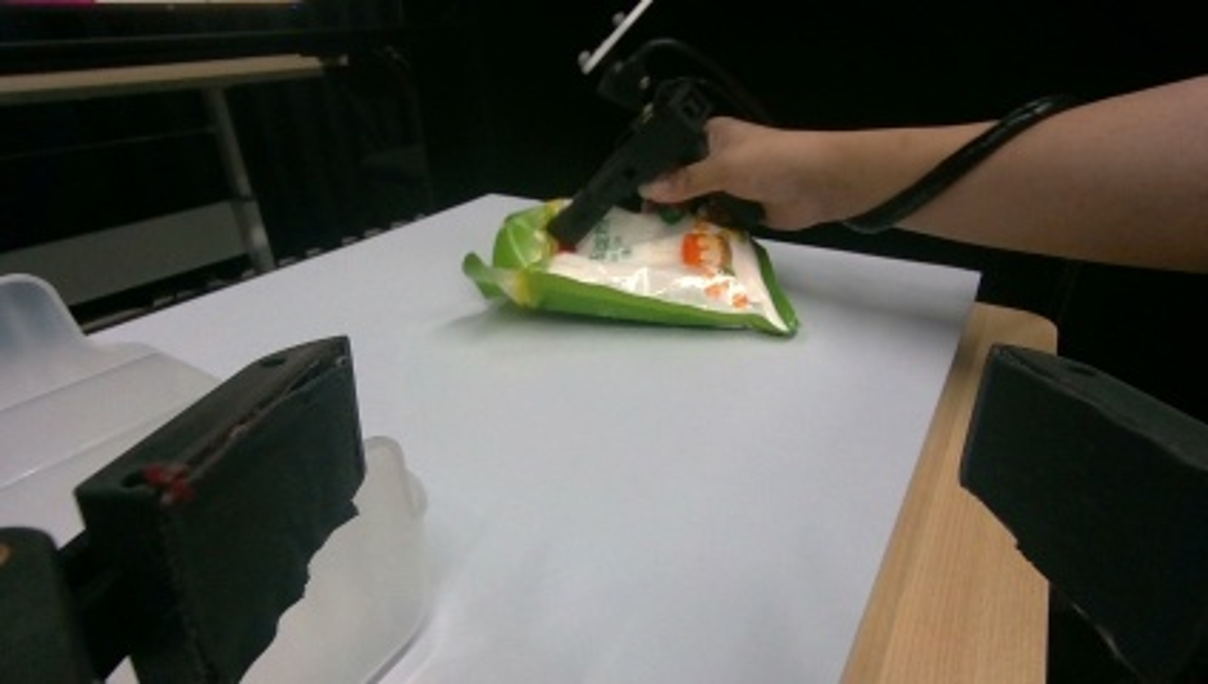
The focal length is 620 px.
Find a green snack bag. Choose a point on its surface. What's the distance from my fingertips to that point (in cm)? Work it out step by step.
Where the fingertips would meet: pixel (656, 383), depth: about 11.4 cm
Green snack bag: pixel (668, 269), depth: about 41.6 cm
Forward = object depth - fingertip depth = 41.6 - 11.4 = 30.2 cm
Right of the fingertips: about 3.3 cm
Down from the fingertips: about -5.7 cm
Straight-line distance = sqrt(forward^2 + right^2 + down^2) = sqrt(30.2^2 + 3.3^2 + (-5.7)^2) = 30.9 cm
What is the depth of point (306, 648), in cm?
16.3
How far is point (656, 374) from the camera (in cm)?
36.4
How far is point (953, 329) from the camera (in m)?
0.404
